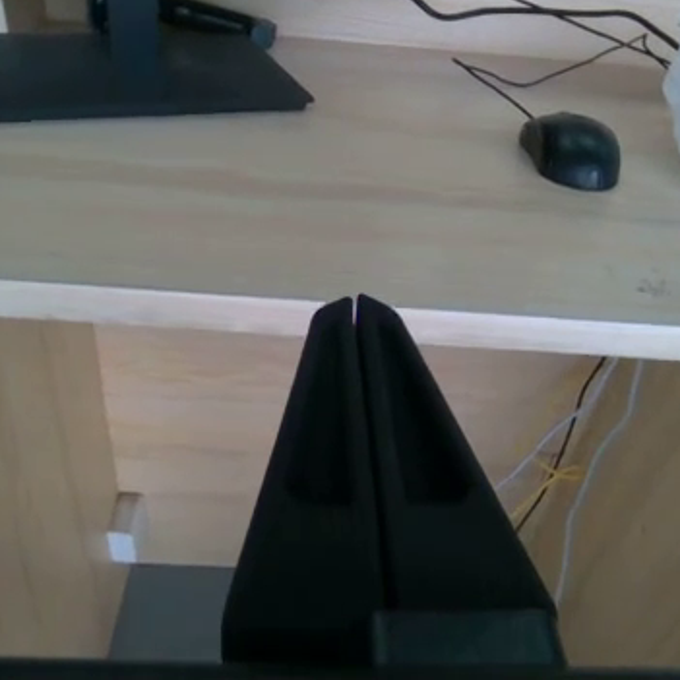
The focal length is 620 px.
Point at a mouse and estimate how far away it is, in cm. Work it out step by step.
Position in the image: (570, 146)
Opposite edges: (525, 152), (618, 152)
Apparent span = 618 - 525 = 93 px
Physical span: about 5.8 cm
Depth = focal length * physical span / apparent span = 620 * 5.8 / 93 = 38.7 cm
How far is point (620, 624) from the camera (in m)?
0.861
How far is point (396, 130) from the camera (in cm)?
44.0
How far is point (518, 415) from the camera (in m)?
0.979
